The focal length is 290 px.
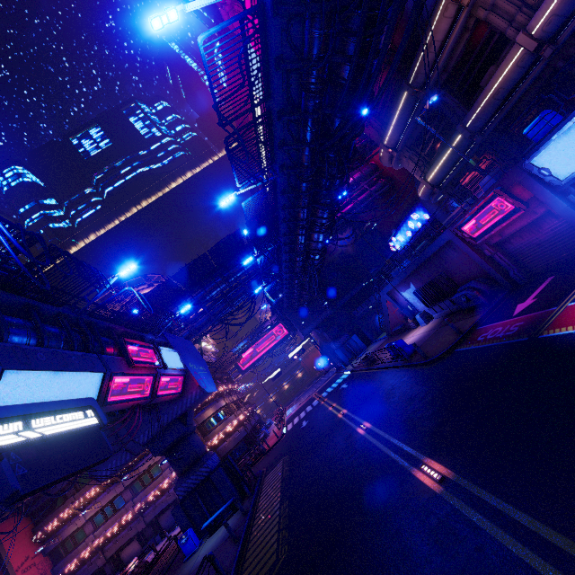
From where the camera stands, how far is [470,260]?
57.6ft

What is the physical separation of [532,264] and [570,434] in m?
12.5

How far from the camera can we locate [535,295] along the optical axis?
13.1 m

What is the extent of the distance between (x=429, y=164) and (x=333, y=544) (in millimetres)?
24297

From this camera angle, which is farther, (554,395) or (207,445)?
(207,445)

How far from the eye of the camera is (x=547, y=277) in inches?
545

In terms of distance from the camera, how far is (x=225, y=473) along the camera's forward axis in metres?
21.4

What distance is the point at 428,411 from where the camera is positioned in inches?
442

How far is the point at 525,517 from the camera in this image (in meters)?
5.02

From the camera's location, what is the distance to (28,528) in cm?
3188

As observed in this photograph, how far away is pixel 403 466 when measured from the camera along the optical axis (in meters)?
9.18

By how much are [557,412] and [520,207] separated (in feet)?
32.3

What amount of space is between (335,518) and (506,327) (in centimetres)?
1028

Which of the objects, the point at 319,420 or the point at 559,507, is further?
the point at 319,420

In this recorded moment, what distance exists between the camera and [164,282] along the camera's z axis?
28547 millimetres

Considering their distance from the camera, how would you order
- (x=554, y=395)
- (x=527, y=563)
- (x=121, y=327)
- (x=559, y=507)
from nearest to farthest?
(x=527, y=563)
(x=559, y=507)
(x=554, y=395)
(x=121, y=327)

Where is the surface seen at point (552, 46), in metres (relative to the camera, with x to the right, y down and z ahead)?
(11.72, -10.65, 12.70)

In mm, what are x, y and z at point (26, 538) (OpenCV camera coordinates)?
(-28213, 27145, 31078)

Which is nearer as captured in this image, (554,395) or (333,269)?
(554,395)

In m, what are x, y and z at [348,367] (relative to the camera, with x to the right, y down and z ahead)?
(8.27, 10.97, 39.22)

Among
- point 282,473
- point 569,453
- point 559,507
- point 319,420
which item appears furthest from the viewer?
point 319,420

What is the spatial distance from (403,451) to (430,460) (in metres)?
1.70

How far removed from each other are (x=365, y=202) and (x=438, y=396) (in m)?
29.0
